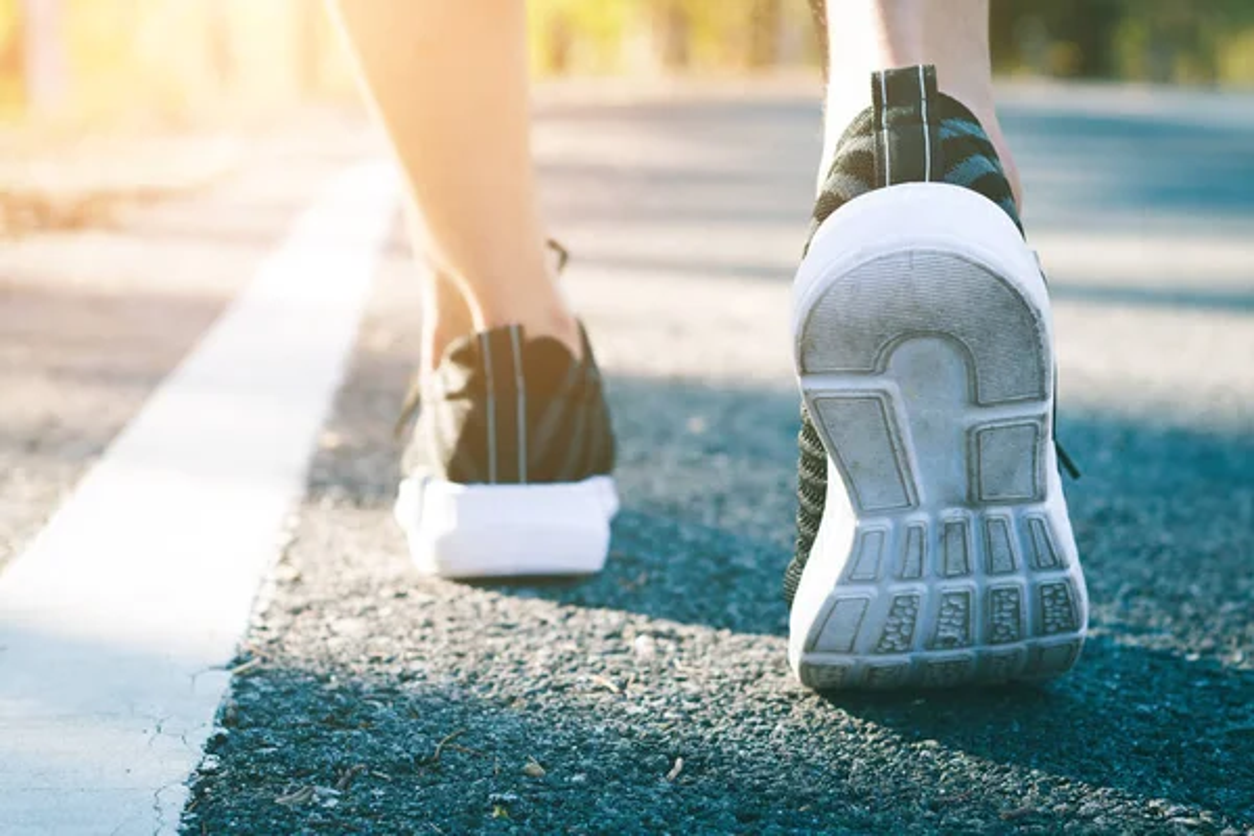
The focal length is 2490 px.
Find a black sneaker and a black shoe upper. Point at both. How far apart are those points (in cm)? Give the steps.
Black sneaker: pixel (924, 419), depth ~ 86.8 cm
Black shoe upper: pixel (880, 168), depth ~ 88.1 cm
Gap in the image plane ~ 9.0 cm
Depth gap = 88.1 - 86.8 = 1.3 cm
Distance = sqrt(gap in the image plane**2 + depth gap**2) = sqrt(9.0**2 + 1.3**2) = 9.1 cm
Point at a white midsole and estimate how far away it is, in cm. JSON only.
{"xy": [843, 523], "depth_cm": 88.4}
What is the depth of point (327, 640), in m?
0.971
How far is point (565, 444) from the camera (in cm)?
108.1
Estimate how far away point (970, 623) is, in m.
0.880
